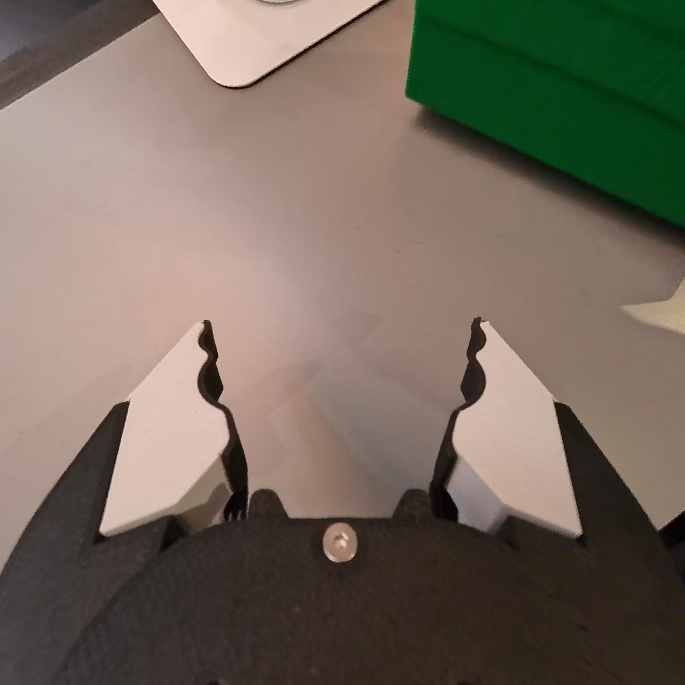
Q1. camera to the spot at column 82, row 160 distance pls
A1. roughly 24.8 centimeters

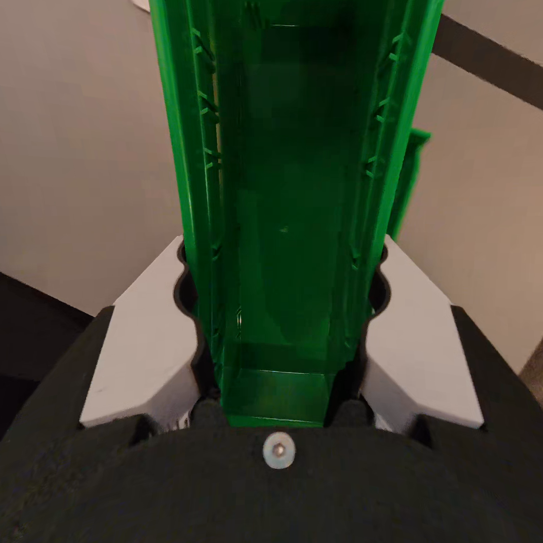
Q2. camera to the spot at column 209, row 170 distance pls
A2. roughly 13.8 centimeters

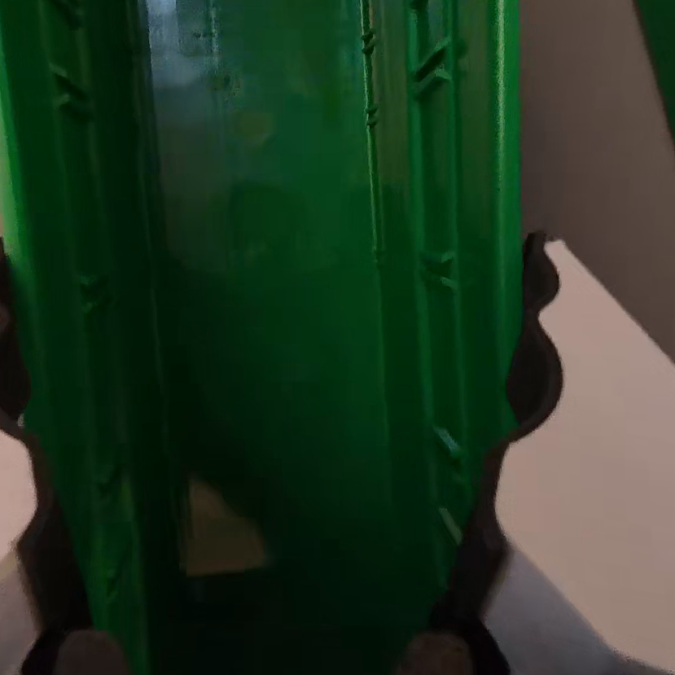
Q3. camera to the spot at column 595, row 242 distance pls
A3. roughly 25.0 centimeters

